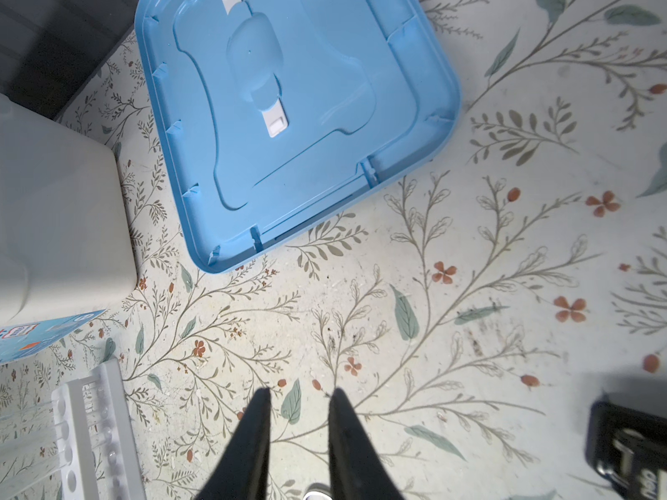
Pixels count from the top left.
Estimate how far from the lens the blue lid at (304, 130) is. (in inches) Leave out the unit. 8.8
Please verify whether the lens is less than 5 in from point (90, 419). no
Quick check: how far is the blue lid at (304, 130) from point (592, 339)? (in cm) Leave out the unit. 21.5
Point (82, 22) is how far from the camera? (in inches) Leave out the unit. 13.1
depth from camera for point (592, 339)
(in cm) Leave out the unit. 16.4
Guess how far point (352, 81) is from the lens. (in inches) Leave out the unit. 8.3
